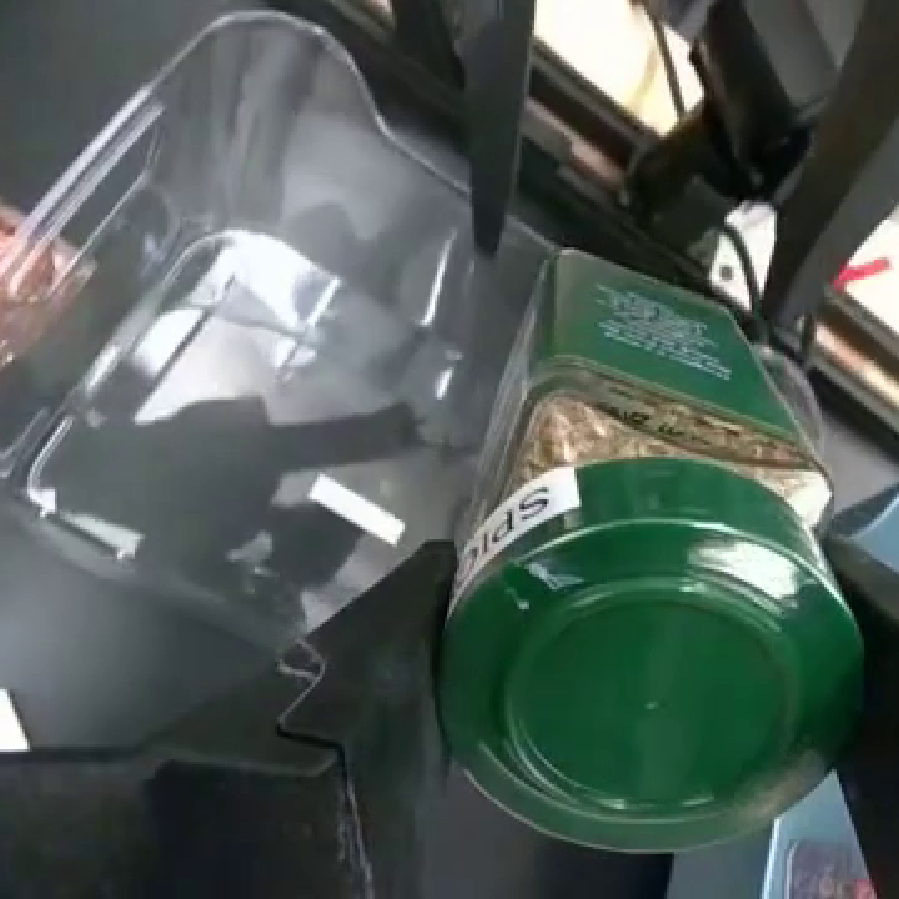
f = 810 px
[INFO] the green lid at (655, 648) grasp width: 1.7 inches
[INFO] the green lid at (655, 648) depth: 3.2 inches
